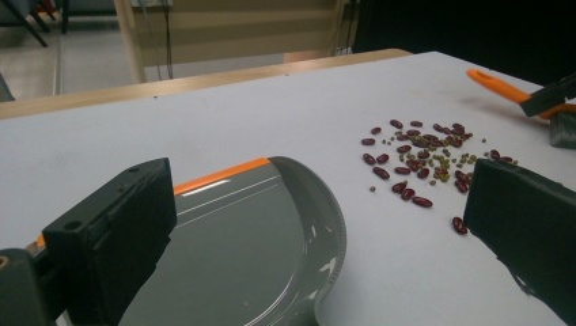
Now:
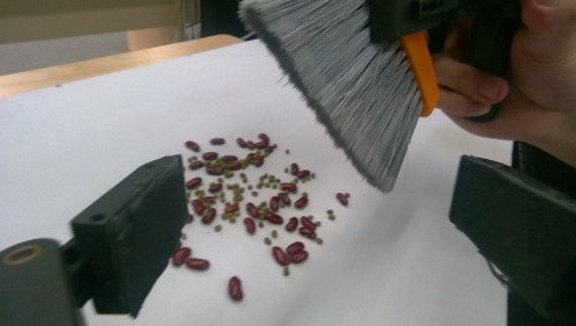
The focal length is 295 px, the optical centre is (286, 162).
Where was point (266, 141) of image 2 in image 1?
[462, 130]
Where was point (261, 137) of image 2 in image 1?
[456, 126]
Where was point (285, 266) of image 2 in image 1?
hidden
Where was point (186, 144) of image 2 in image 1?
[390, 122]
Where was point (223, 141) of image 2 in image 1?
[421, 125]
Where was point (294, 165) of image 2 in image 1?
[494, 151]
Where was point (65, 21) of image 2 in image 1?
[249, 43]
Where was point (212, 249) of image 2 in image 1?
[431, 195]
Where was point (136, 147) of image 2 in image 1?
[351, 119]
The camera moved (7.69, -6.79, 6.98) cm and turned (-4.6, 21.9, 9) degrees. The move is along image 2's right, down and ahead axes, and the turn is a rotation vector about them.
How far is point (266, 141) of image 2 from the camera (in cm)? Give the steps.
Same point in image 1: (462, 130)
Lens distortion: small
With the camera's turn undone = (462, 130) rotated by (4.6, -21.9, -9) degrees = (326, 95)
Parallax in x = 326 - 266 = 60 px
Pixels from centre = 326 - 286 = 40 px
Depth = (focal length * move right - pixels from centre * move ahead) / parallax = (295 * 7.69 - 40 * 6.98) / 60 = (2268.55 - 279.2) / 60 = 1989.35 / 60 = 33.2 cm
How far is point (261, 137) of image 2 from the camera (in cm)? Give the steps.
Same point in image 1: (456, 126)
Lens distortion: small
With the camera's turn undone = (456, 126) rotated by (4.6, -21.9, -9) degrees = (321, 92)
Parallax in x = 321 - 261 = 60 px
Pixels from centre = 321 - 286 = 35 px
Depth = (focal length * move right - pixels from centre * move ahead) / parallax = (295 * 7.69 - 35 * 6.98) / 60 = (2268.55 - 244.3) / 60 = 2024.25 / 60 = 33.7 cm
